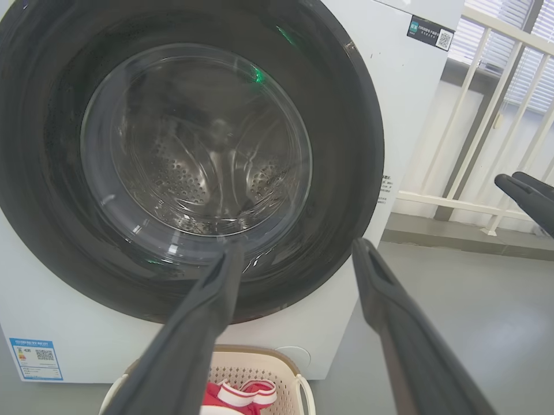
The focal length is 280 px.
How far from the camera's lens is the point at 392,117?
0.40 meters

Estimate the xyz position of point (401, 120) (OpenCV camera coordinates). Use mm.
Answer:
(181, -126, 401)

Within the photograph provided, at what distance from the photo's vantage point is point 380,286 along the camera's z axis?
0.07 m

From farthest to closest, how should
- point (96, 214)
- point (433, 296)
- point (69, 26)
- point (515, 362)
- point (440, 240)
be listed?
1. point (440, 240)
2. point (433, 296)
3. point (515, 362)
4. point (96, 214)
5. point (69, 26)

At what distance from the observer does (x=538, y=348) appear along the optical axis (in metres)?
0.86

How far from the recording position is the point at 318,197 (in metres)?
0.41

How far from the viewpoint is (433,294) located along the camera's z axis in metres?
1.06

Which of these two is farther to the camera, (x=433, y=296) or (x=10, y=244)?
(x=433, y=296)

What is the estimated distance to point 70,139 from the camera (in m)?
0.36

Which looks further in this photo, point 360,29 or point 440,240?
point 440,240

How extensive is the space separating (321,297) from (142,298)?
297 mm

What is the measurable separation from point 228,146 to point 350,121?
17.8 cm

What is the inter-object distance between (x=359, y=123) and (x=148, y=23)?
0.861 ft

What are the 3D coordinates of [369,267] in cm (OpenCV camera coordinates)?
(2.7, 1.8, 8.1)

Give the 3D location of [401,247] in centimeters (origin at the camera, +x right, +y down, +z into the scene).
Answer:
(65.5, 21.3, 141.7)

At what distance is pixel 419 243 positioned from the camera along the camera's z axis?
148.6cm

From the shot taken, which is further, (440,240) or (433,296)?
(440,240)

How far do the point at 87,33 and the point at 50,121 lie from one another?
0.11 m

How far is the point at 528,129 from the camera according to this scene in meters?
1.51

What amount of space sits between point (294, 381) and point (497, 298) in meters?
1.12

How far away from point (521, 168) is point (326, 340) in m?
1.79

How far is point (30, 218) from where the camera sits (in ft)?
1.19

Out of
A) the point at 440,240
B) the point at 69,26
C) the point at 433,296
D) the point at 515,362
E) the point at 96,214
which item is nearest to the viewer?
the point at 69,26
